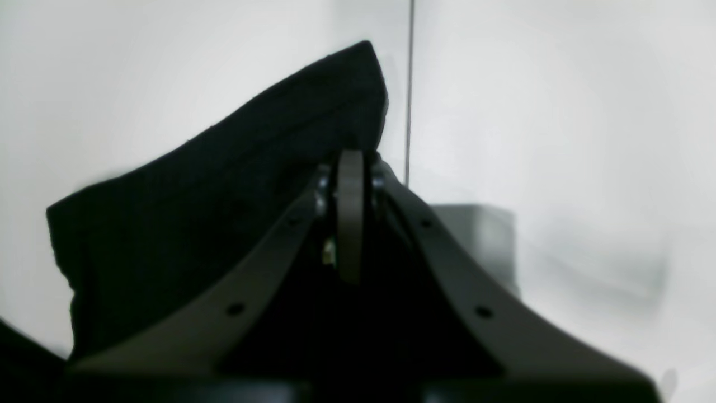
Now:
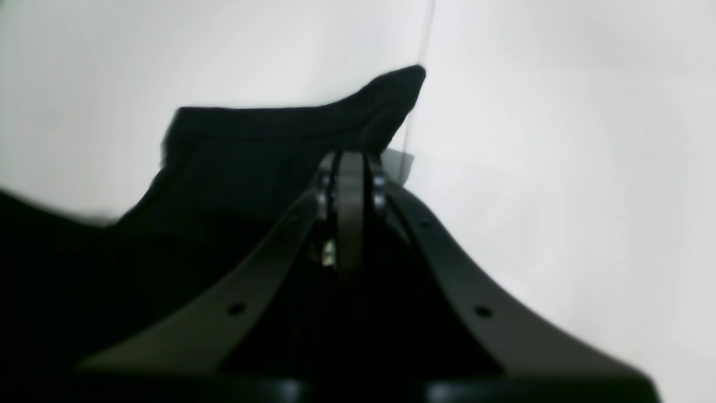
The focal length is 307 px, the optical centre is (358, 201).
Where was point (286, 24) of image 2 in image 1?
out of view
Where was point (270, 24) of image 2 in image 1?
out of view
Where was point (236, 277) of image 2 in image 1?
on the gripper
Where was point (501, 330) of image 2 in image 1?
on the gripper
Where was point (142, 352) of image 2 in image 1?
on the gripper
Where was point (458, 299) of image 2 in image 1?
on the gripper
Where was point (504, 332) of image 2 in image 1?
on the gripper
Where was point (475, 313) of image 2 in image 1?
on the gripper
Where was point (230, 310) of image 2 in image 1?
on the gripper
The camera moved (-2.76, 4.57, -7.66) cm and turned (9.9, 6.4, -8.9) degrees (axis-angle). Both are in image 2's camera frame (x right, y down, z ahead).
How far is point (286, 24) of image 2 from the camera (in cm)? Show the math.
Match in image 1: out of view, so can't triangulate
Depth by eye ≈ 25.1 cm
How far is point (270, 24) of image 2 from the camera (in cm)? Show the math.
Match in image 1: out of view, so can't triangulate
Depth by eye ≈ 25.2 cm
